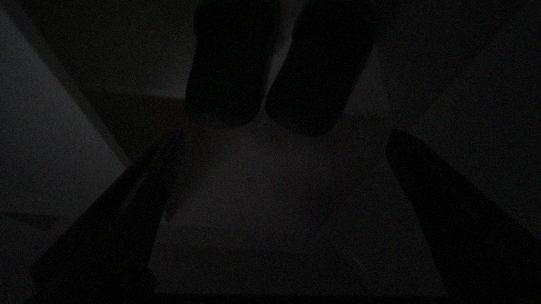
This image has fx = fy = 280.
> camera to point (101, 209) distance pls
about 7.9 cm
